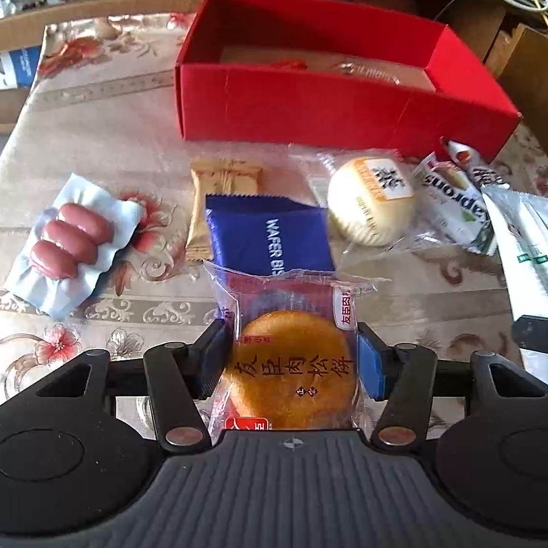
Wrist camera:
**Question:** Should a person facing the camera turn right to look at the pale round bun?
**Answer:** no

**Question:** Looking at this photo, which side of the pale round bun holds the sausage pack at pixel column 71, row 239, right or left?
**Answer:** left

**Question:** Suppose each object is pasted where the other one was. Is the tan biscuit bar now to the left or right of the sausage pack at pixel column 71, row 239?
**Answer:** left

